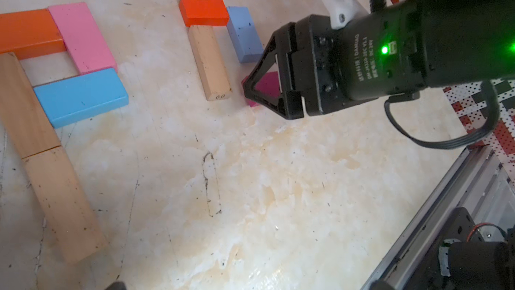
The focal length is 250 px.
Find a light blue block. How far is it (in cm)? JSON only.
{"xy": [80, 96], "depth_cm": 19.2}
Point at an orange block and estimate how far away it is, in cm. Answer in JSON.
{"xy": [6, 33], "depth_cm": 18.2}
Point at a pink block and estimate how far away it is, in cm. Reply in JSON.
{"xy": [82, 37], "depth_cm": 20.4}
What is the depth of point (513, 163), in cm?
47.7
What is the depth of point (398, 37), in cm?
14.7
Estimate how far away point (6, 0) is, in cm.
20.2
